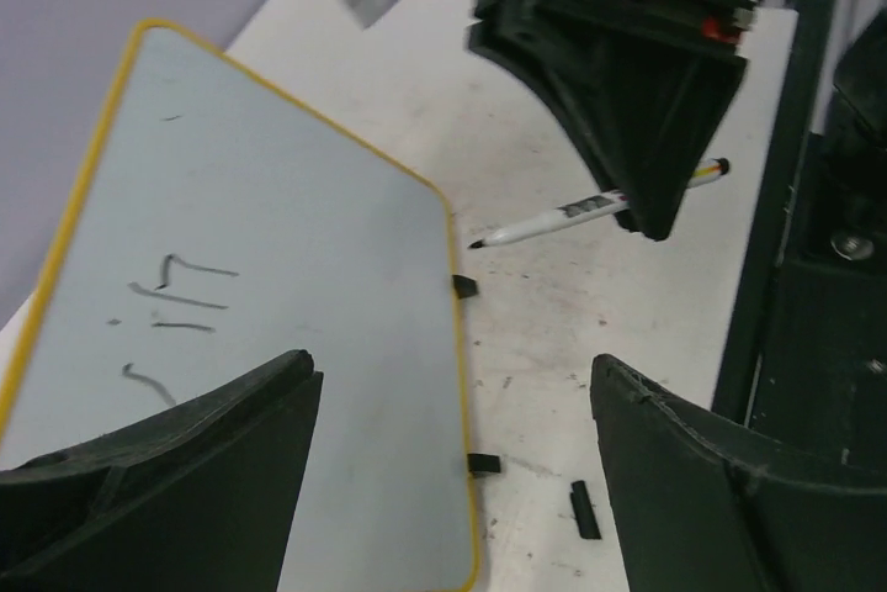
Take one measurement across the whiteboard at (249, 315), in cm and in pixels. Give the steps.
Physical span ~ 27.7 cm
Edges: (57, 239), (464, 402)
Span in the image = sqrt((464 - 57)**2 + (402 - 239)**2) = 438 px
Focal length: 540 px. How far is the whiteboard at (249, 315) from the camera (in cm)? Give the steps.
Distance = focal length * physical span / span in the image = 540 * 27.7 / 438 = 34.2 cm
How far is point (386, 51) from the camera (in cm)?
67.9
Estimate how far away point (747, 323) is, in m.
0.435
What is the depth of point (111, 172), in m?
0.282
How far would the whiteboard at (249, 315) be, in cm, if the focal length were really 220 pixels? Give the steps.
Distance = focal length * physical span / span in the image = 220 * 27.7 / 438 = 13.9 cm
